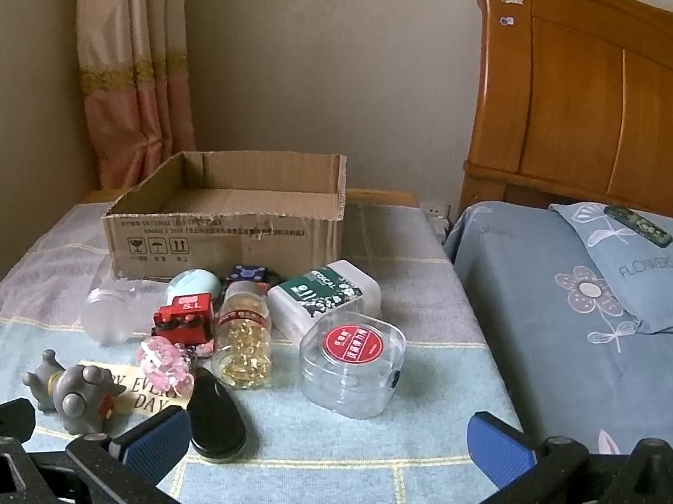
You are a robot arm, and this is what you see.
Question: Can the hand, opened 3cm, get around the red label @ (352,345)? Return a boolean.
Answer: false

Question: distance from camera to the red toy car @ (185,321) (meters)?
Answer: 0.350m

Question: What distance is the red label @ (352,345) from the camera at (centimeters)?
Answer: 32.2cm

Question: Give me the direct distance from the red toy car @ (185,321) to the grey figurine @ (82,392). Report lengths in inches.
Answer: 4.3in

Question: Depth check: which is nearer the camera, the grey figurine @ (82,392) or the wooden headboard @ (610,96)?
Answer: the grey figurine

